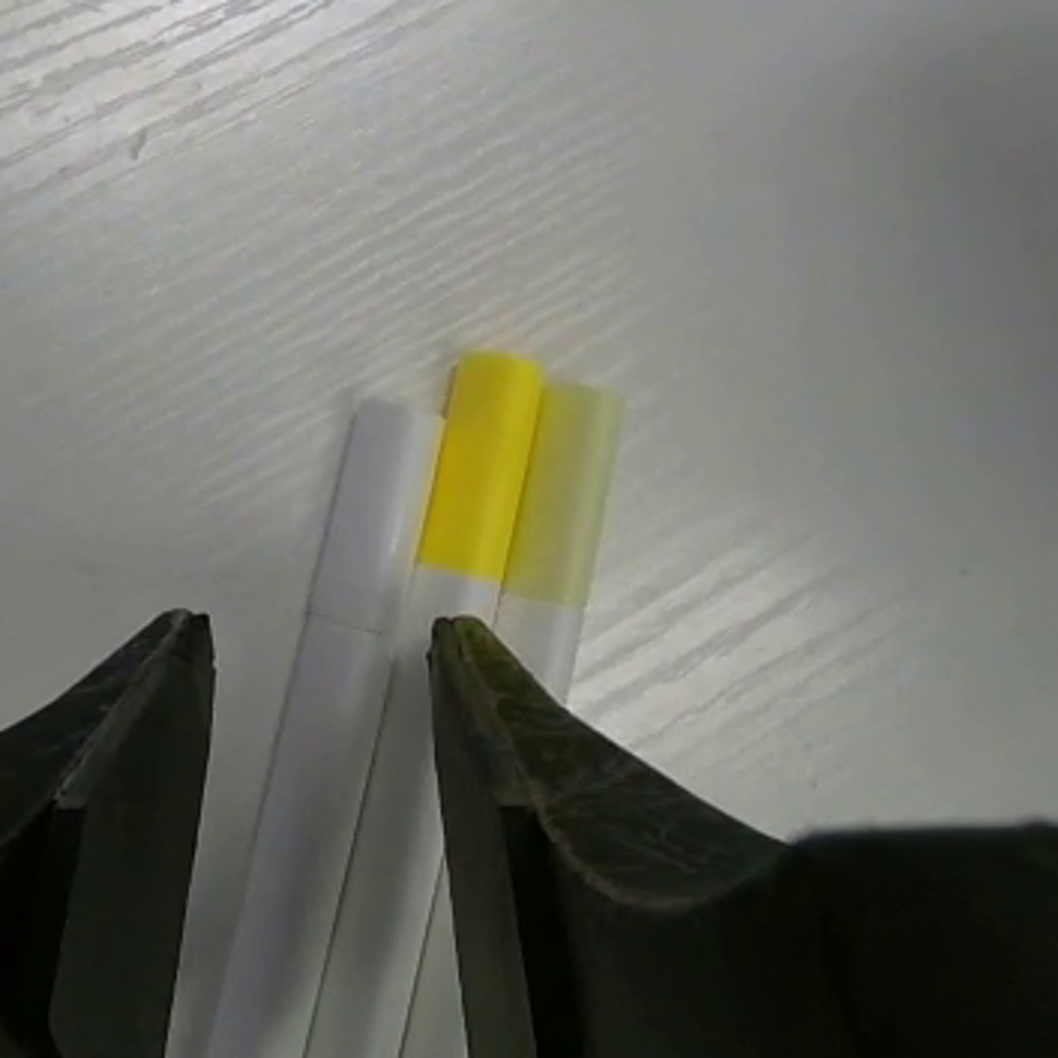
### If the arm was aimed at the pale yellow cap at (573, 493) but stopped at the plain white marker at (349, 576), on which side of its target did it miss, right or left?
left

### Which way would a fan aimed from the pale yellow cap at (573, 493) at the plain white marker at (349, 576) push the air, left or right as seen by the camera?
left

